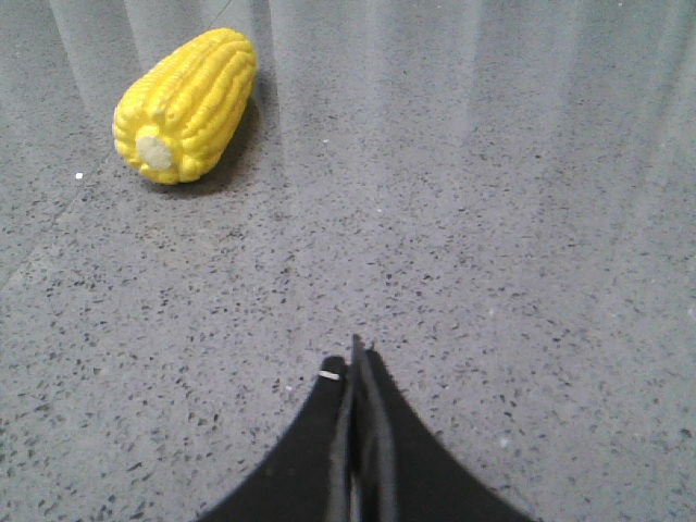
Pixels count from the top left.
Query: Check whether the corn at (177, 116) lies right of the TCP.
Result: Nope
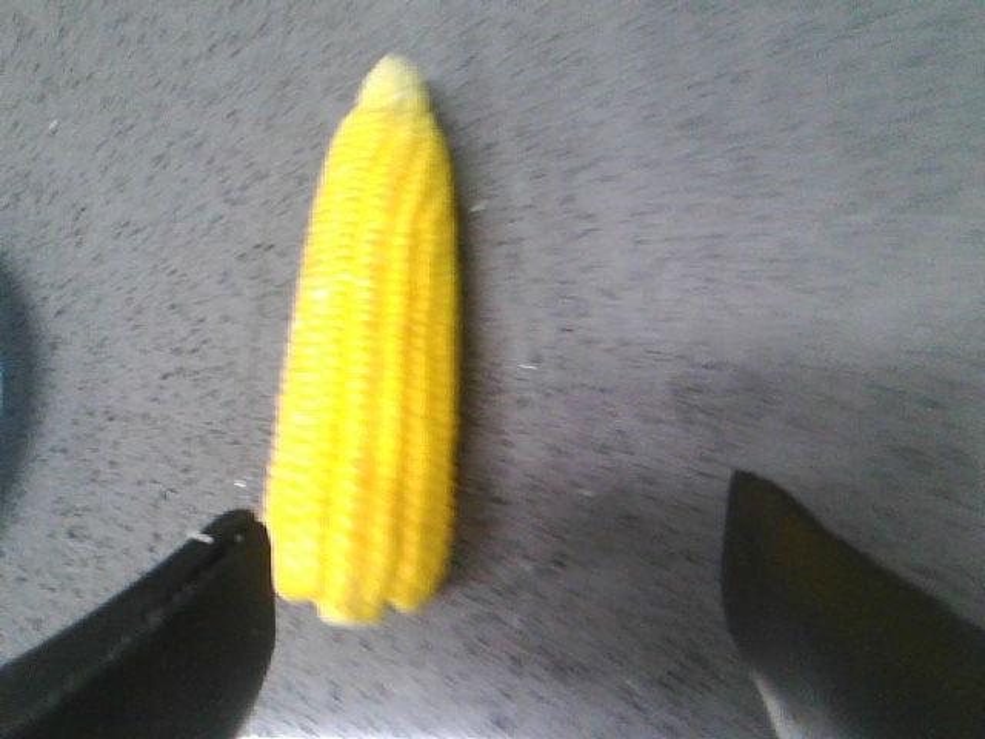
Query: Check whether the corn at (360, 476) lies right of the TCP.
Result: Nope
